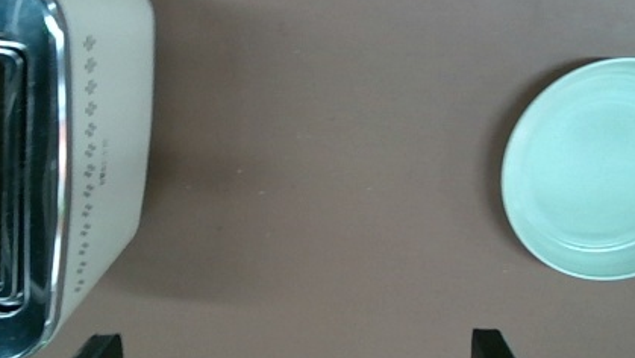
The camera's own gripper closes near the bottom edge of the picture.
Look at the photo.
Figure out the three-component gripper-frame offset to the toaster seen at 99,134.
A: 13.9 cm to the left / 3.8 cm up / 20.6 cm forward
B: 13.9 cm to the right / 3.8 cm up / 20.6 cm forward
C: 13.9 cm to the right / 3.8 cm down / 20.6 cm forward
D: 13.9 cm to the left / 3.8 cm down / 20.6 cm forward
A
